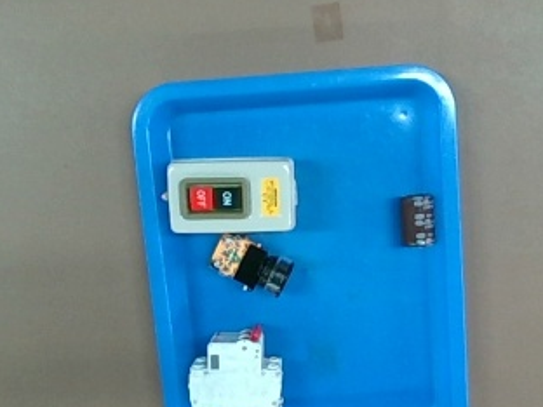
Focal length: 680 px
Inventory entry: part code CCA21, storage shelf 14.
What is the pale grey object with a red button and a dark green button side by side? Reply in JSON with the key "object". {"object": "on/off switch box"}
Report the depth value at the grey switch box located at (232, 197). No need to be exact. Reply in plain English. Estimated at 0.53 m.
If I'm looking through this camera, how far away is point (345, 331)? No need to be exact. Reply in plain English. That's 0.59 m.
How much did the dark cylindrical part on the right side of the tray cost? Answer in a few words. Can't tell from the photo.
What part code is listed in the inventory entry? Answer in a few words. CCA21
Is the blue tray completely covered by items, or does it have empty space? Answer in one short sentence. The blue tray has plenty of empty space.
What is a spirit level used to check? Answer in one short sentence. A spirit level checks whether a surface is perfectly horizontal or vertical.
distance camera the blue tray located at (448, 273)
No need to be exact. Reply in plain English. Roughly 0.56 m.
